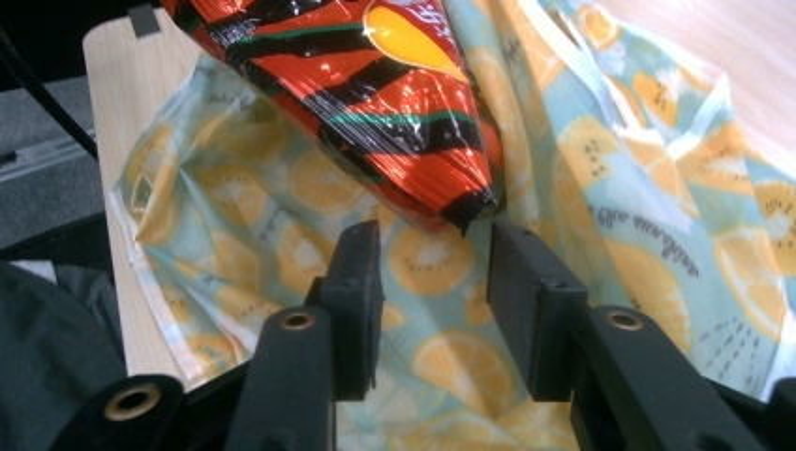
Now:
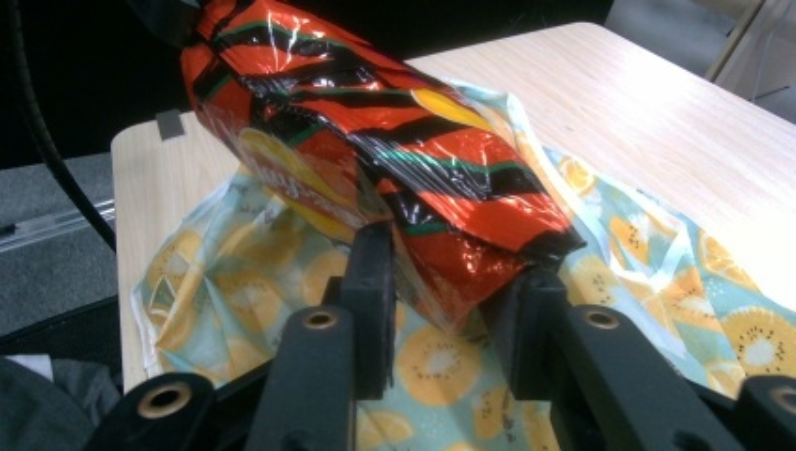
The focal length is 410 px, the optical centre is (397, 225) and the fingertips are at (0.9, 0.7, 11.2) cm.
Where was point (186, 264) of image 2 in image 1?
[161, 158]
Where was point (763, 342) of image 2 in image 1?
[779, 216]
